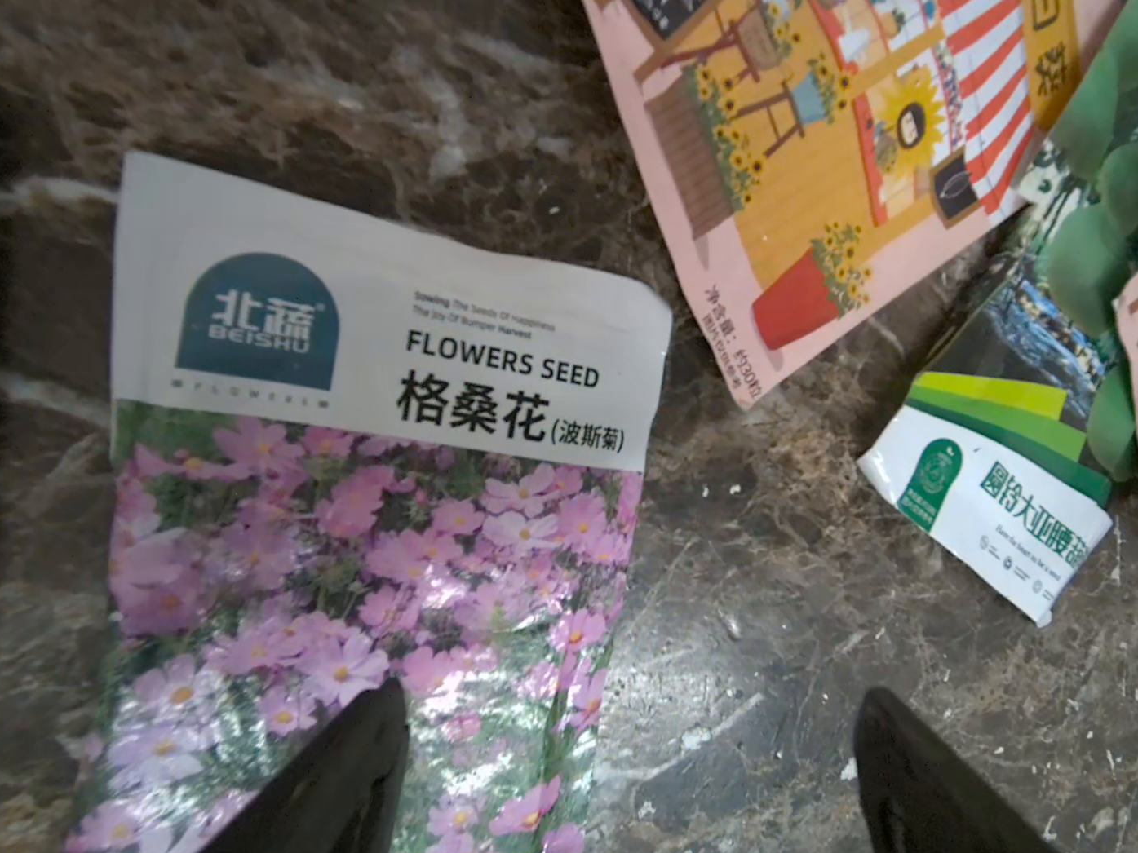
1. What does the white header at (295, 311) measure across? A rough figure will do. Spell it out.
forty-one millimetres
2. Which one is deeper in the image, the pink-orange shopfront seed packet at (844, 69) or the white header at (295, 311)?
the pink-orange shopfront seed packet
